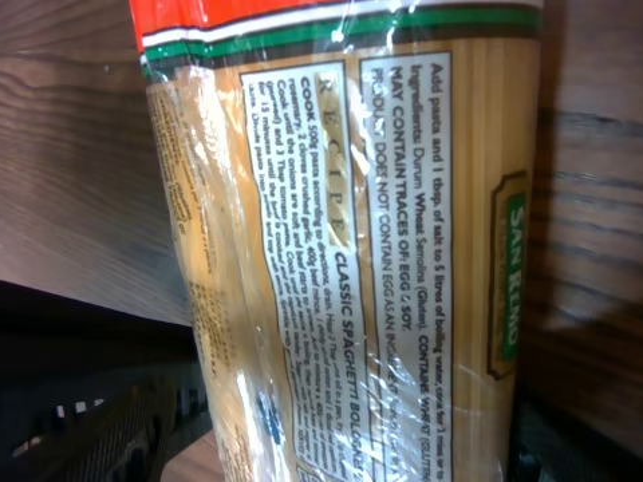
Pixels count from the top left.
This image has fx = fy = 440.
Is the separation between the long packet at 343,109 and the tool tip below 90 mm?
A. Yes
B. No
A.

